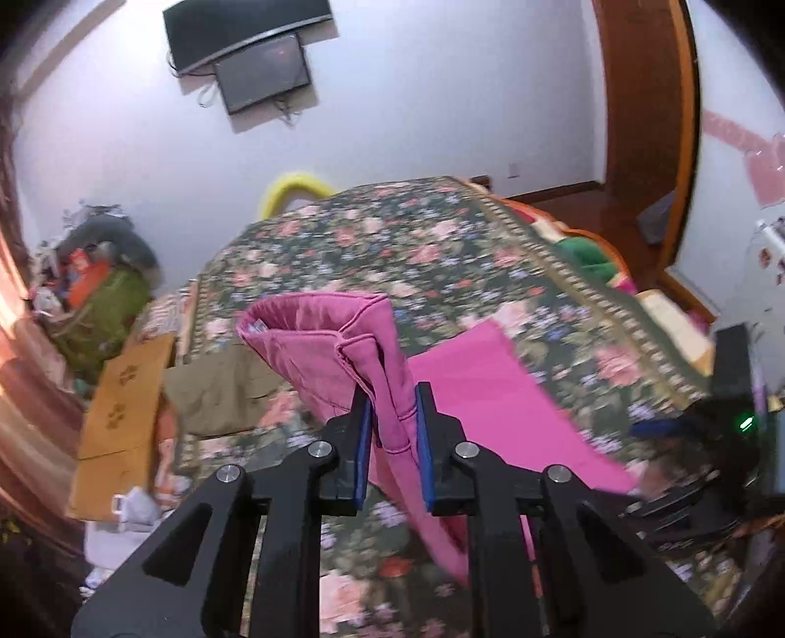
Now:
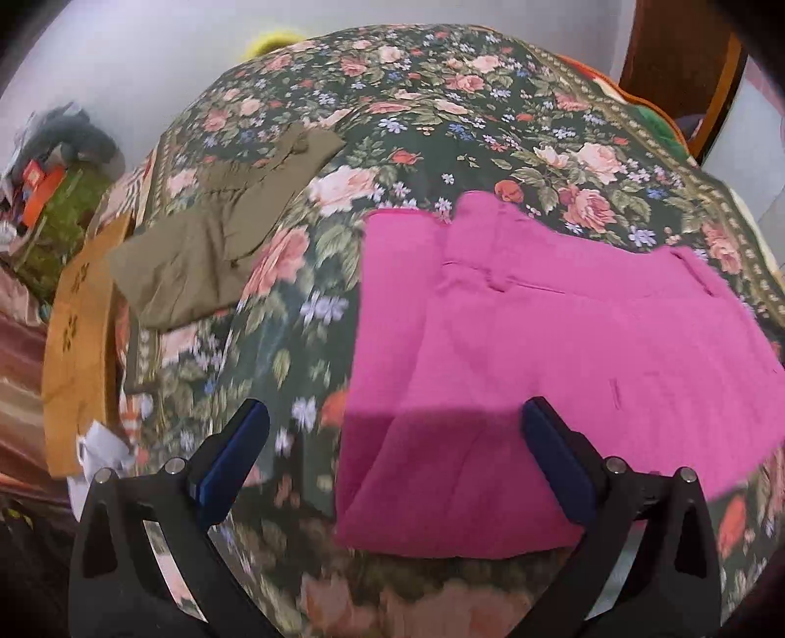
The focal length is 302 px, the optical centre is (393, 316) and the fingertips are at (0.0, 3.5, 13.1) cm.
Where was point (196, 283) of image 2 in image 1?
[227, 409]
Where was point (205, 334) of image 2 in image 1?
[234, 444]
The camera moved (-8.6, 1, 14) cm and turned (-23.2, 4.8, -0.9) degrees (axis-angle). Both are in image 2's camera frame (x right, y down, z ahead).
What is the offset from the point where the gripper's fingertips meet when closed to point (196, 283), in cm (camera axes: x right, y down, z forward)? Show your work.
Match in image 1: (227, 409)
Lens distortion: too large to triangulate
Depth by eye ≈ 26.7 cm
Right of the camera ≈ -20.8 cm
Down from the camera ≈ -3.4 cm
From the fingertips = (right, down, depth) − fingertips = (-20.8, -3.4, 26.7) − (0.0, 3.5, 13.1) = (-20.8, -6.9, 13.6) cm
If I closed now, would that point be between the fingertips? no
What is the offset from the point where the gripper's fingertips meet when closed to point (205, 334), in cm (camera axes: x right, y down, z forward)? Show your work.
Match in image 1: (234, 444)
Lens distortion: too large to triangulate
Depth by eye ≈ 25.7 cm
Right of the camera ≈ -18.6 cm
Down from the camera ≈ 1.8 cm
From the fingertips = (right, down, depth) − fingertips = (-18.6, 1.8, 25.7) − (0.0, 3.5, 13.1) = (-18.6, -1.7, 12.6) cm
If I closed now, would that point be between the fingertips? no
